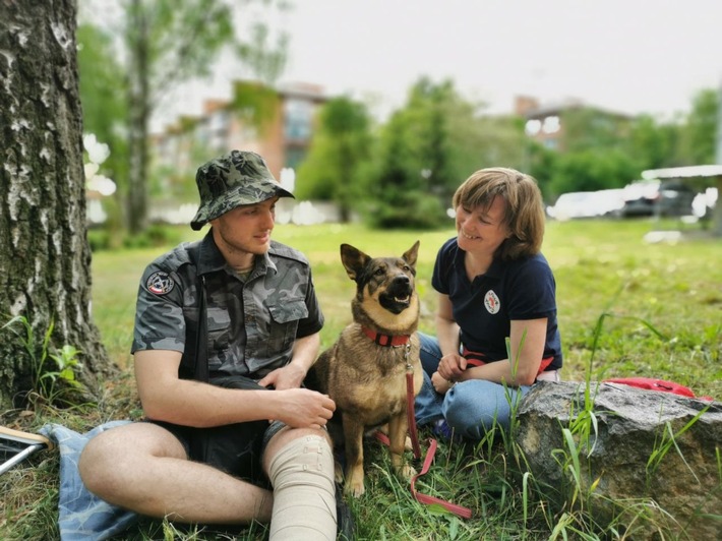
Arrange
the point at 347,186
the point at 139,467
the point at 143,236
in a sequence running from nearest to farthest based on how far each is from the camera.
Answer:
the point at 139,467
the point at 143,236
the point at 347,186

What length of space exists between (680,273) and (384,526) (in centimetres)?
701

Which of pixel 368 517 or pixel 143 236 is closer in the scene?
pixel 368 517

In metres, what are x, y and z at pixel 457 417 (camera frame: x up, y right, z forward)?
(-0.75, 0.49, 2.80)

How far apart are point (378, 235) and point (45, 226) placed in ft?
53.7

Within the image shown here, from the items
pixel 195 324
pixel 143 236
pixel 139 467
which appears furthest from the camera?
pixel 143 236

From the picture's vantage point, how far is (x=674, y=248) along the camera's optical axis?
38.2ft

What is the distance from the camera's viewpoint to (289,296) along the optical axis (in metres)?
2.86

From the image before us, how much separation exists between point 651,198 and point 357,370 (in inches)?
887

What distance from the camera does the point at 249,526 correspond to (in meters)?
2.31

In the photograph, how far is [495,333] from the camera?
2.98m

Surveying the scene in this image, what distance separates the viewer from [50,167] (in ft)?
10.2

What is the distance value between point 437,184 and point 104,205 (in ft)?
43.8

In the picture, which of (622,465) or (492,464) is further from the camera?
(492,464)

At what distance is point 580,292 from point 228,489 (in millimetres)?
5621

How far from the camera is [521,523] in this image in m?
2.38

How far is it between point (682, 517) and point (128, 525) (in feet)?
7.15

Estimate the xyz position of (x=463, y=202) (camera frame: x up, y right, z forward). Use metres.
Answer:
(0.35, 0.53, 2.87)

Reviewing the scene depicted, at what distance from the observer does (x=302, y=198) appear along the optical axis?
118ft

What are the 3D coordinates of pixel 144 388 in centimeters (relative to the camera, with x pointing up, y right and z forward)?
(-50, -92, 233)

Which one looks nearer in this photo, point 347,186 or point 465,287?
point 465,287

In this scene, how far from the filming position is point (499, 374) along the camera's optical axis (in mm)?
2863

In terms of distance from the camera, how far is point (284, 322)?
2814 millimetres
